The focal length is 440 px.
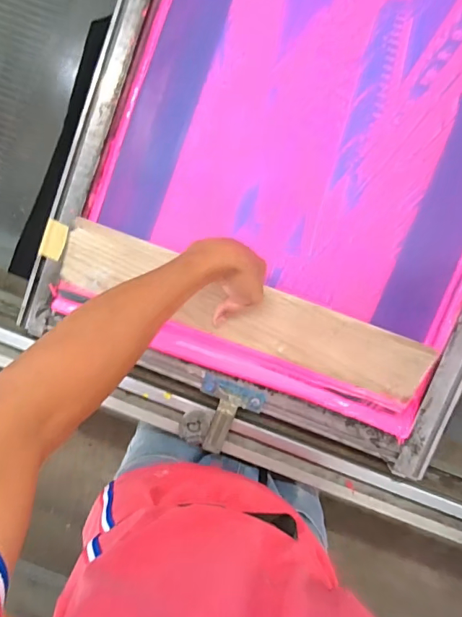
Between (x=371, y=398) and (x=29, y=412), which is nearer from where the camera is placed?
(x=29, y=412)

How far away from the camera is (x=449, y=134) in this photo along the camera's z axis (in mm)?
546

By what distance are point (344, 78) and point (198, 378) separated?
16.79 inches

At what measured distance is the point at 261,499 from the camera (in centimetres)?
54.1

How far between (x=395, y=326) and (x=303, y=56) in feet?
1.19

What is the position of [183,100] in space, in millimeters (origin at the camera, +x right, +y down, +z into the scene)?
(-61, -270, 567)

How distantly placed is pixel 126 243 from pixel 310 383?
287mm

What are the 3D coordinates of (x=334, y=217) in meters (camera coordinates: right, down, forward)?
(0.135, -0.119, 0.569)

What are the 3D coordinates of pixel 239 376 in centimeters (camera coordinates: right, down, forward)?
(1.1, 8.9, 57.1)

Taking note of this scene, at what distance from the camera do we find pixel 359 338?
535 mm

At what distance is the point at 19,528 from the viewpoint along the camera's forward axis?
0.872 ft

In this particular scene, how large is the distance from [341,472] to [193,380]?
243 millimetres

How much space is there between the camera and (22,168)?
595mm

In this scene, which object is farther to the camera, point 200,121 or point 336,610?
point 200,121

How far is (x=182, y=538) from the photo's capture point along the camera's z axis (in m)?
0.38

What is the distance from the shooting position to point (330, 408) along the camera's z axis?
569 millimetres

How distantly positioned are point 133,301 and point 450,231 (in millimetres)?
415

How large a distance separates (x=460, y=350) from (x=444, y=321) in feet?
0.13

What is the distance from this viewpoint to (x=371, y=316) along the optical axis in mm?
575

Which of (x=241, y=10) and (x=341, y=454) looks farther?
(x=341, y=454)

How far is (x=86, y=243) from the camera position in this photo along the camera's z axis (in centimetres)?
51.5
